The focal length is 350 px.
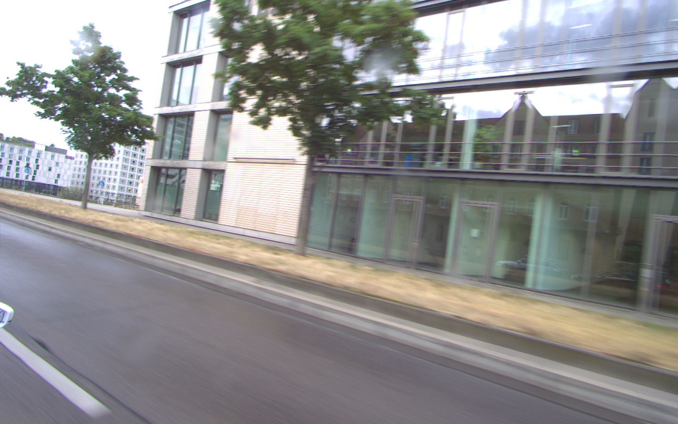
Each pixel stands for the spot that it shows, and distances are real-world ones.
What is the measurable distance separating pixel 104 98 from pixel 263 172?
9.66 metres

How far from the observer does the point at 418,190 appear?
16514 millimetres

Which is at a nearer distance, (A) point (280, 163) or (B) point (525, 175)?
(B) point (525, 175)

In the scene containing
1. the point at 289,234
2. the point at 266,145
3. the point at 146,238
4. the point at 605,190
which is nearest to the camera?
the point at 146,238

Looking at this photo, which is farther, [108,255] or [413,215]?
[413,215]

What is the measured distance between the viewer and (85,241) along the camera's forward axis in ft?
30.9

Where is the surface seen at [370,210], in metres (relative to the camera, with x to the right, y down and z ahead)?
(1.45, -0.50, 16.90)

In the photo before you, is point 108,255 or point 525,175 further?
point 525,175

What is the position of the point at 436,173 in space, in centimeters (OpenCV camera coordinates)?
(404, -194, 1461)

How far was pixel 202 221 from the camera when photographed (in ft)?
73.4

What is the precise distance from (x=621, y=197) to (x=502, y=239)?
4776mm

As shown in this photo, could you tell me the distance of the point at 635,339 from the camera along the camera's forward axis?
16.5 ft

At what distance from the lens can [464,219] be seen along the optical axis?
585 inches

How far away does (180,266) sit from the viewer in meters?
7.30

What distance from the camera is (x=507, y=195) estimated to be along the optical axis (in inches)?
573

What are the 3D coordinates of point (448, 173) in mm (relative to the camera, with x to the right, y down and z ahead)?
(4460, -1906, 14338)

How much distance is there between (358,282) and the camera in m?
6.52

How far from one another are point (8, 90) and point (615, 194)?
27110mm

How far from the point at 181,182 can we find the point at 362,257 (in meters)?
17.2

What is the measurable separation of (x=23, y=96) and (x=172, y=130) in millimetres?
8800

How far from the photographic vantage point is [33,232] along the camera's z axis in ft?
34.0

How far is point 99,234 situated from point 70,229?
1.62m

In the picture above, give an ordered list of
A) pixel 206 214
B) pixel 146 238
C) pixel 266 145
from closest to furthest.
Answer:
pixel 146 238 → pixel 266 145 → pixel 206 214
